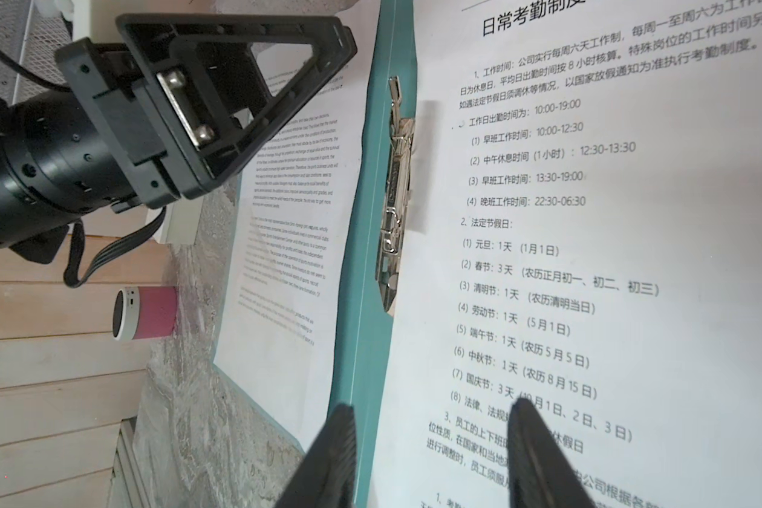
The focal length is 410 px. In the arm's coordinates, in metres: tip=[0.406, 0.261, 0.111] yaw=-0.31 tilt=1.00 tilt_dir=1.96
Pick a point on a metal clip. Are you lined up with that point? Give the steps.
Metal clip: pixel (399, 123)
Spot straight below the gripper: (584, 373)
Error right in the image ≈ -0.096 m
Error up in the image ≈ 0.124 m
Image right, in the arm's axes = (cos(yaw), sin(yaw)) = (cos(-0.31), sin(-0.31)) = (0.952, -0.305)
Image up, in the arm's axes = (-sin(yaw), cos(yaw)) = (0.305, 0.952)
Move = error right × image right + error up × image up = -0.096 × (0.952, -0.305) + 0.124 × (0.305, 0.952) = (-0.054, 0.147) m
Target = tip + move = (0.406, 0.261) + (-0.054, 0.147) = (0.352, 0.408) m
Length of the move = √((-0.054)² + 0.147²) = 0.157 m
Lined up (within 0.02 m)? 0.157 ≥ 0.02, so no
